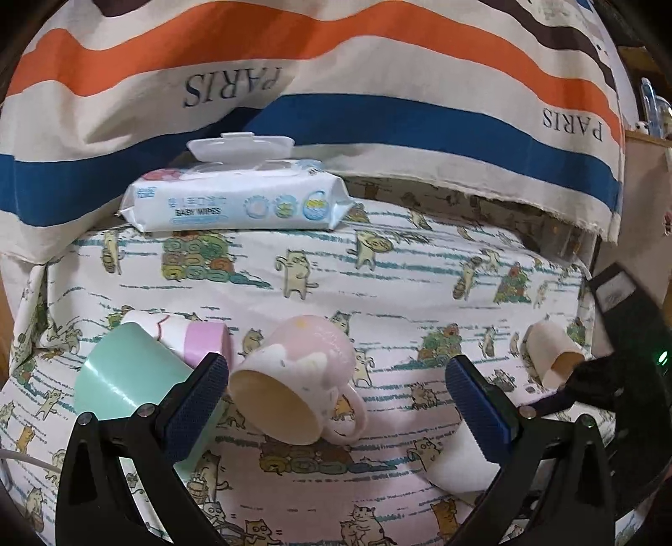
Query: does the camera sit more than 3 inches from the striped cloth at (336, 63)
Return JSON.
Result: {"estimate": true}
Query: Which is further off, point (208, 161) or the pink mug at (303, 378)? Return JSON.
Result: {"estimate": "point (208, 161)"}
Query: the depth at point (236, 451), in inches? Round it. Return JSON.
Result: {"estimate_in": 7}
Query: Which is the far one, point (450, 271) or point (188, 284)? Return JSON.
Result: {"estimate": "point (450, 271)"}
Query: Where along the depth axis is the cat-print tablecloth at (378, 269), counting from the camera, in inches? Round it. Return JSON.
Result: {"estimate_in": 10}
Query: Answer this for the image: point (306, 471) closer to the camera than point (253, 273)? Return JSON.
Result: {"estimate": true}
